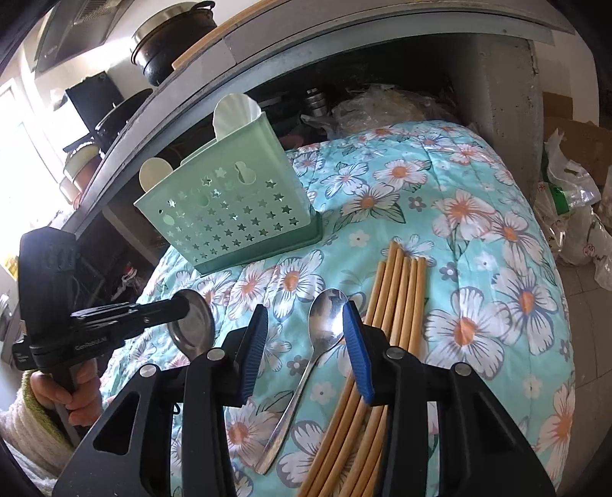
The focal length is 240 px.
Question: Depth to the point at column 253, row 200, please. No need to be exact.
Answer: Roughly 227 millimetres

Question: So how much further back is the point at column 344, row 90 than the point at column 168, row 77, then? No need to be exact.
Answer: Roughly 352 millimetres

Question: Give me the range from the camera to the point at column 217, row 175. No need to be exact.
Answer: Roughly 207 millimetres

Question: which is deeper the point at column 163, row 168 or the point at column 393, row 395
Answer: The point at column 163, row 168

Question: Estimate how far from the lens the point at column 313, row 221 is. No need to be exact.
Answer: Roughly 252 millimetres

